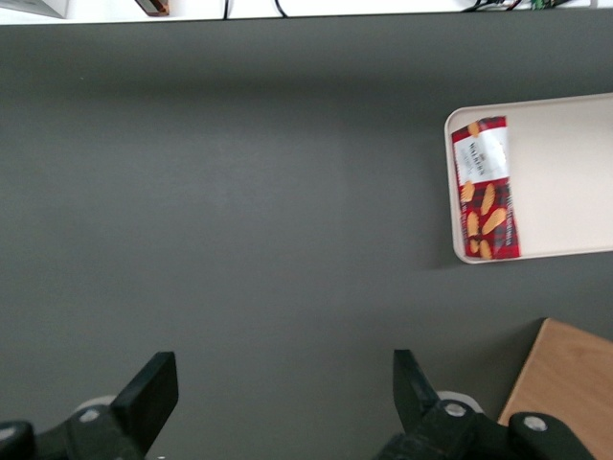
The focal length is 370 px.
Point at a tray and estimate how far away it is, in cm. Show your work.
Location: (564, 172)
Opposite edges: (526, 102), (541, 256)
Apparent span = sqrt((541 - 526)**2 + (256 - 102)**2) = 155 px
Physical span ~ 26.5 cm
Depth = focal length * physical span / apparent span = 370 * 26.5 / 155 = 63.3 cm
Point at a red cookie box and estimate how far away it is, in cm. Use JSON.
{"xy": [487, 189], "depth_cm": 56.4}
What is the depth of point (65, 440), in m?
0.096
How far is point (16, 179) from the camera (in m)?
0.652
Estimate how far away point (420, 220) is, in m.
0.644
